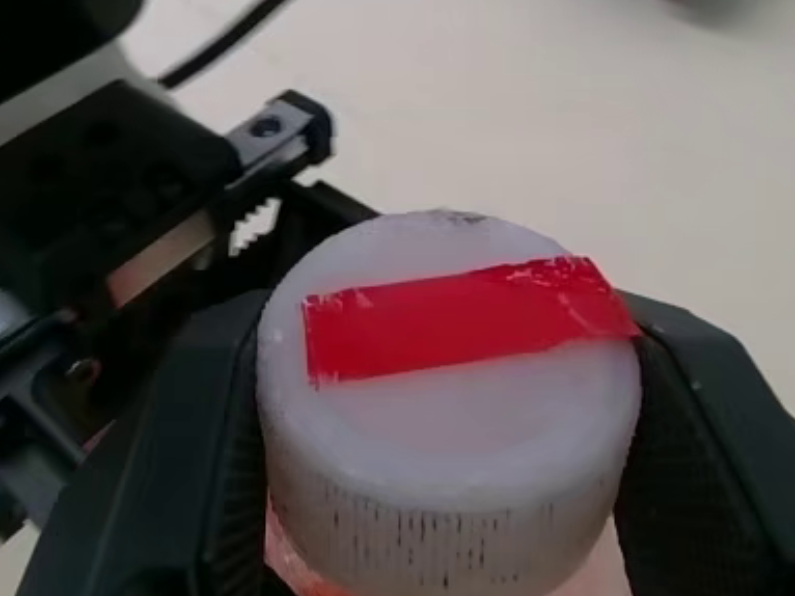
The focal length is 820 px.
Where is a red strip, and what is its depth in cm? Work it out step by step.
Position in the image: (372, 331)
Edges: (305, 342), (615, 294)
Apparent span = sqrt((615 - 305)^2 + (342 - 294)^2) = 314 px
True span ≈ 3.1 cm
Distance = focal length * true span / apparent span = 820 * 3.1 / 314 = 8.1 cm
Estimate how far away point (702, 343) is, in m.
0.077
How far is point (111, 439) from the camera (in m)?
0.069
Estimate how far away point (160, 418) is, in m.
0.070
